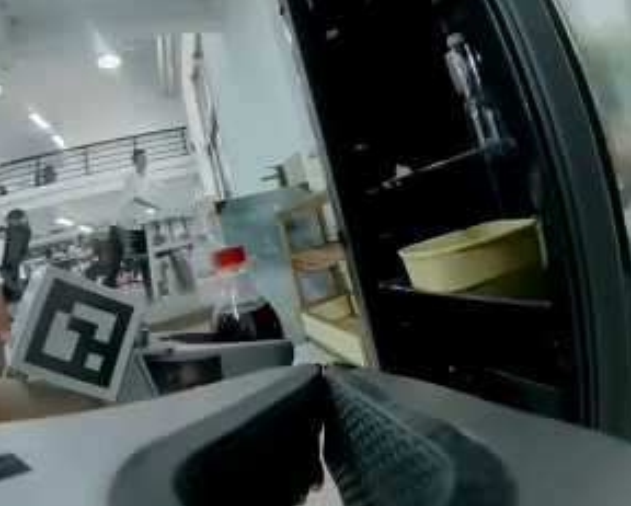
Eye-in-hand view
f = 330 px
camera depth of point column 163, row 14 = 242.6 centimeters
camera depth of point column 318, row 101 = 46.3 centimeters
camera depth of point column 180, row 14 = 248.7 centimeters
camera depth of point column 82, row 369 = 17.2 centimeters
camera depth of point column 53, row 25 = 207.3 centimeters
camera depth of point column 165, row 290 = 297.0 centimeters
